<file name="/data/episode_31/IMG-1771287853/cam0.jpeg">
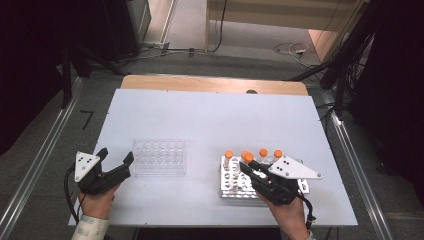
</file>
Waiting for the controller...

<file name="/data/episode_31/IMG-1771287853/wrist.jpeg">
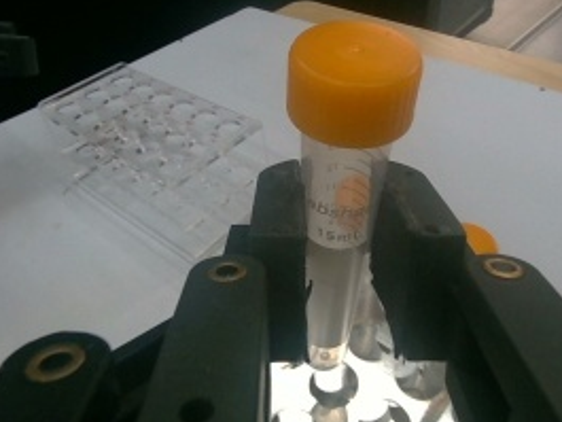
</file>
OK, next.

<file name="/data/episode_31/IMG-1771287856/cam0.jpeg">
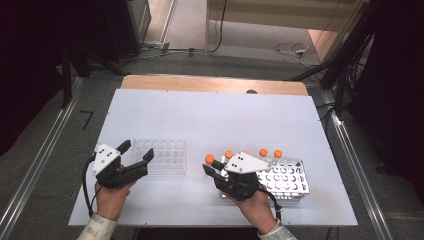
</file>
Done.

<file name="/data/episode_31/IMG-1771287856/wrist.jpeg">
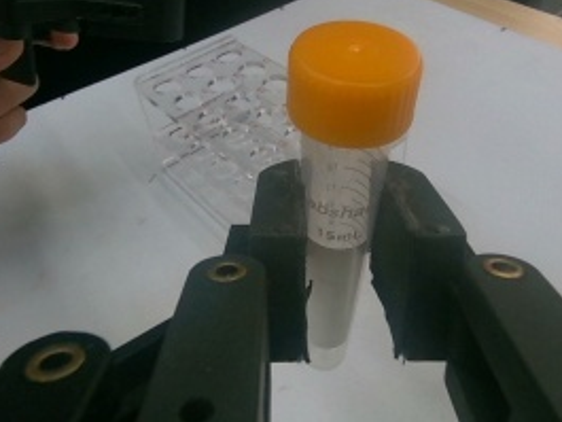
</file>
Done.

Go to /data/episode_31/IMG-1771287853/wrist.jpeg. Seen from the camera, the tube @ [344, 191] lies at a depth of 3.0 in.
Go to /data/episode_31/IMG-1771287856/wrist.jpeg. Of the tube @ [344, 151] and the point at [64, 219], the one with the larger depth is the point at [64, 219].
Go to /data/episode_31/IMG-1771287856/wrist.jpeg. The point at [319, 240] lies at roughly 3.4 in from the camera.
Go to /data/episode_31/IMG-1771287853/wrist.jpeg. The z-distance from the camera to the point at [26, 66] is 12.1 in.
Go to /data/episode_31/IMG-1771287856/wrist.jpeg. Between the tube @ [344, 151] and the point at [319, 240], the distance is 0.9 in.
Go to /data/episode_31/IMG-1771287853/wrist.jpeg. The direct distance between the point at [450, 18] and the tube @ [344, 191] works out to 73.7 in.
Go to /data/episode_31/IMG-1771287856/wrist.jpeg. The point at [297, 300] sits 3.1 in from the camera.
